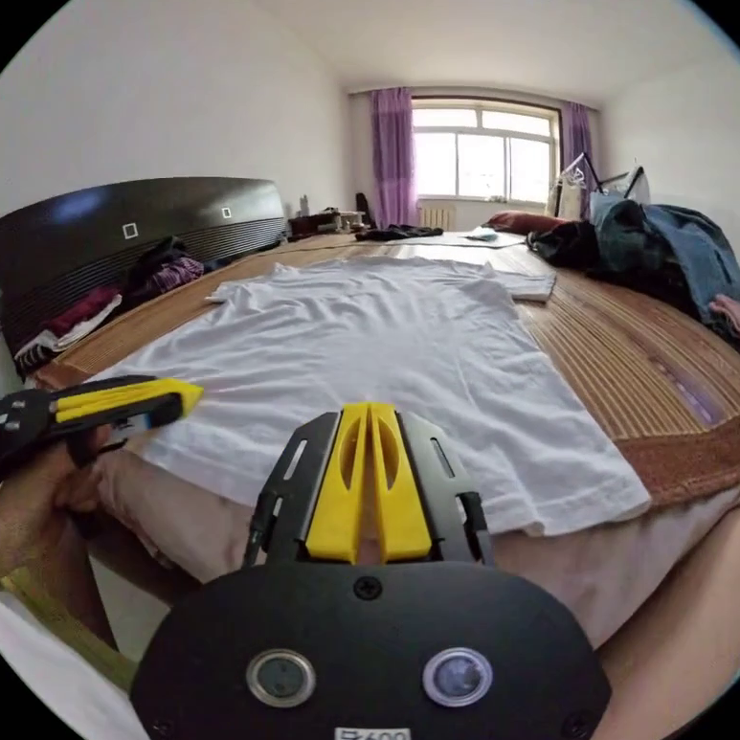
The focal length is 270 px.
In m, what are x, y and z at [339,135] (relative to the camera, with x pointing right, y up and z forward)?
(-0.485, 3.642, 3.267)

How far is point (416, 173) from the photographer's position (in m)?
3.829

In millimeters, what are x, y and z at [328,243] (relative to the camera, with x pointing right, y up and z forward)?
(-251, 765, 1531)

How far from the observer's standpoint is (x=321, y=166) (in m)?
3.011

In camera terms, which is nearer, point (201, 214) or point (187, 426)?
point (187, 426)

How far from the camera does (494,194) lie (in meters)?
3.812

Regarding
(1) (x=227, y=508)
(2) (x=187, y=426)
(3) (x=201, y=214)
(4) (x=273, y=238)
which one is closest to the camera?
(1) (x=227, y=508)

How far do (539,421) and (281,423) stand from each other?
9.25 inches

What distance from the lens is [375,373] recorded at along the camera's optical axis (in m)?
0.300

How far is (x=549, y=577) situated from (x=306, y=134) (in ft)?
12.886

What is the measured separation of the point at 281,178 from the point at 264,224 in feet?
2.263

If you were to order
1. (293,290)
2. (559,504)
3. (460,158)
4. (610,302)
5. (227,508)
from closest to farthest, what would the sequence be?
(559,504) < (227,508) < (610,302) < (293,290) < (460,158)

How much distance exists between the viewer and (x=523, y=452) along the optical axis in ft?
0.622

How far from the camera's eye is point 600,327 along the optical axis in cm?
36.4

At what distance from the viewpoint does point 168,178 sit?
1.185 m

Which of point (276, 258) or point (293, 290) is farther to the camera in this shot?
point (276, 258)

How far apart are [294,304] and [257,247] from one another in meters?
1.986

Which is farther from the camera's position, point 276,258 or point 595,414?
point 276,258

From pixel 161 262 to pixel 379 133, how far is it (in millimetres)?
4364

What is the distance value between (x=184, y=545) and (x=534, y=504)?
315mm

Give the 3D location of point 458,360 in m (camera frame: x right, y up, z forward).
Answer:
(0.105, 0.012, 0.313)

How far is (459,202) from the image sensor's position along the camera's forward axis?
4.038m

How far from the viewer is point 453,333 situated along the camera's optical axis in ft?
1.234
